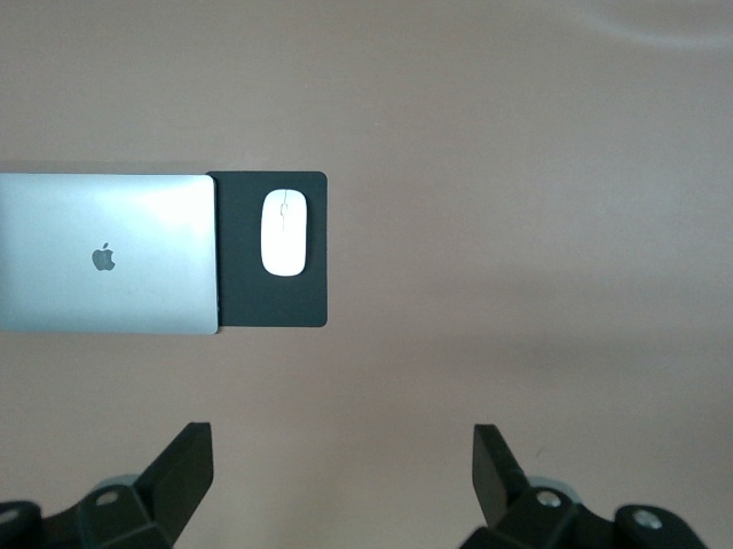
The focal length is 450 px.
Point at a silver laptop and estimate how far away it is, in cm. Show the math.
Location: (105, 252)
Opposite edges: (108, 175), (108, 332)
Span in the image = 332 - 175 = 157 px
Physical span ~ 20.8 cm
Depth = focal length * physical span / span in the image = 450 * 20.8 / 157 = 59.6 cm
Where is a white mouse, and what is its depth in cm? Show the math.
Location: (283, 208)
Opposite edges: (284, 189), (284, 276)
Span in the image = 276 - 189 = 87 px
Physical span ~ 11.3 cm
Depth = focal length * physical span / span in the image = 450 * 11.3 / 87 = 58.4 cm
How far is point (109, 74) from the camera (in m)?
0.566
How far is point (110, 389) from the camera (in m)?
0.613
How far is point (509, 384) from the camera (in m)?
0.614
